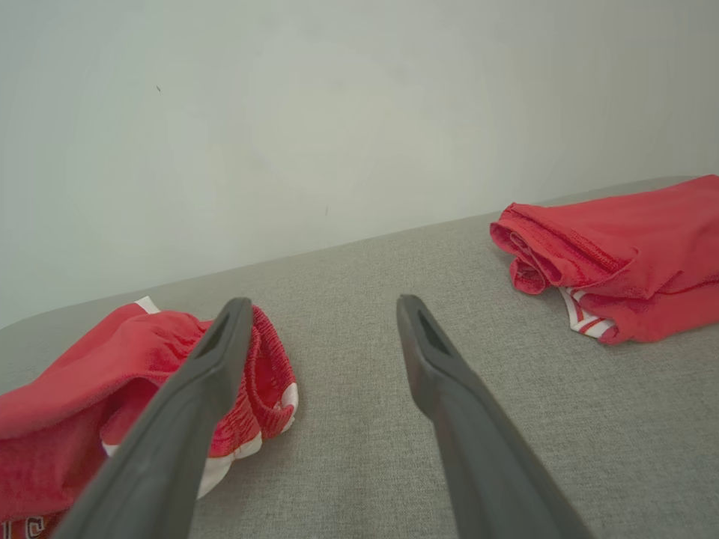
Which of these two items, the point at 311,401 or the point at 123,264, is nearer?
the point at 311,401

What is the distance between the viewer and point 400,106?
1.759ft

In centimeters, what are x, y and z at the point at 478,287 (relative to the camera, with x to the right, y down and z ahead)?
(9.4, 1.4, 29.5)

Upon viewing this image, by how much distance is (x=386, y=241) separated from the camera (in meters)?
0.438

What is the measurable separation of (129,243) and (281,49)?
424 mm

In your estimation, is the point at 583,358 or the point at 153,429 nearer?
the point at 153,429

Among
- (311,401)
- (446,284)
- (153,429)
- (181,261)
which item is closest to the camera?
(153,429)

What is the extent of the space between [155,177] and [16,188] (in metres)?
0.273

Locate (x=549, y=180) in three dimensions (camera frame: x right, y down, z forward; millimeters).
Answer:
(283, -132, 570)

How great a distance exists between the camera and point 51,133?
0.569 m

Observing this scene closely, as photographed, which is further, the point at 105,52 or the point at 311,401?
the point at 105,52

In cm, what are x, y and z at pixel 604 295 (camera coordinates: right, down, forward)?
(14.7, 1.6, 22.4)

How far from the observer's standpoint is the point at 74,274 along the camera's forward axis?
26.72 inches

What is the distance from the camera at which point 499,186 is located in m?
0.578

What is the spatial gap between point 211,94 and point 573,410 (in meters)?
0.581

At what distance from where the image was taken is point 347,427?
208 mm

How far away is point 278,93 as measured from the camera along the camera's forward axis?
1.753 ft

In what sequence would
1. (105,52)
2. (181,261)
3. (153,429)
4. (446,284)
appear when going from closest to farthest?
1. (153,429)
2. (446,284)
3. (105,52)
4. (181,261)

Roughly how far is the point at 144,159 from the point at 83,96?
12.3 cm

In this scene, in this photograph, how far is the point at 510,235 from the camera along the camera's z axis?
29.6cm

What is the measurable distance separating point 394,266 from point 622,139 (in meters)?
0.424

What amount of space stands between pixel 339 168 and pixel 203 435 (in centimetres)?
53.9

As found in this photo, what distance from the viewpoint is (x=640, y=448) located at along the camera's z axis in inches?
6.47
